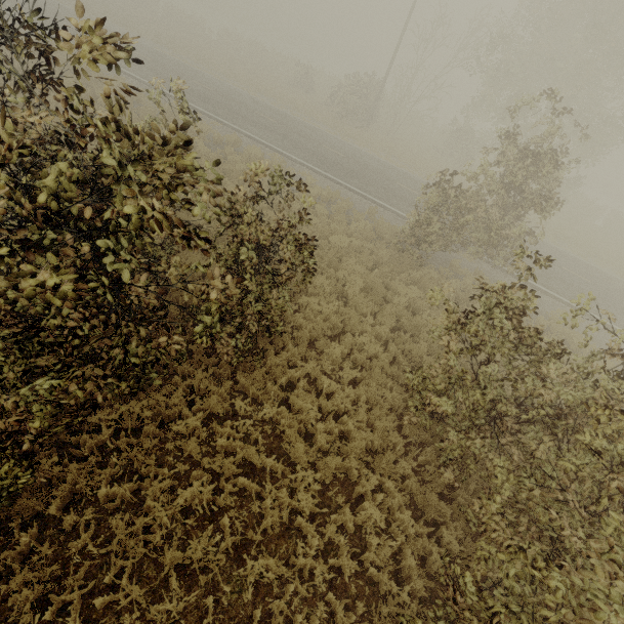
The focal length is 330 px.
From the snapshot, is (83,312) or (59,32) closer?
(59,32)

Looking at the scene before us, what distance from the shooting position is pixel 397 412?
7.59 metres

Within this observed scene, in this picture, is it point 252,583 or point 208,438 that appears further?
point 208,438

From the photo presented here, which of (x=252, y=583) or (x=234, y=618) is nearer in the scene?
(x=234, y=618)

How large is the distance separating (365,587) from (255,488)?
230 cm

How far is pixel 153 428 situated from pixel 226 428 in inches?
48.7

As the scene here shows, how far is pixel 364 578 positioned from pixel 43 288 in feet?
19.5

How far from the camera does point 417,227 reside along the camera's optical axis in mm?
11871

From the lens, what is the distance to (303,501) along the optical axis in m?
5.49

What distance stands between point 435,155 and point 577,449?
2903 centimetres

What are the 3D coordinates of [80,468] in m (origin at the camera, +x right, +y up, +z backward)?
(-3.63, -2.47, -5.16)

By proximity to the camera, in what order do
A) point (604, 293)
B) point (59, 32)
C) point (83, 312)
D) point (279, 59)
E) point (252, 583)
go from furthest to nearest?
point (279, 59)
point (604, 293)
point (252, 583)
point (83, 312)
point (59, 32)

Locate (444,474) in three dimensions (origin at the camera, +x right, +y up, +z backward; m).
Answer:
(2.43, -3.00, -5.94)

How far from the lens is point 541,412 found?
16.0 ft

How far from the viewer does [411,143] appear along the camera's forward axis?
2815 cm

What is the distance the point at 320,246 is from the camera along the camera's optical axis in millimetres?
11926

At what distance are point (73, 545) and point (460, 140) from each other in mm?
31669

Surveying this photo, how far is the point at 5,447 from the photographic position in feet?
11.9

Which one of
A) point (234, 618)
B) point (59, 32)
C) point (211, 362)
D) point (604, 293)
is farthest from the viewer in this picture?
point (604, 293)

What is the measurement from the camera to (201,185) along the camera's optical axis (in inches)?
118

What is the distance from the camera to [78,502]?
4.88 meters

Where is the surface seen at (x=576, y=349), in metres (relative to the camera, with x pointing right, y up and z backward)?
(9.70, -1.41, -11.86)
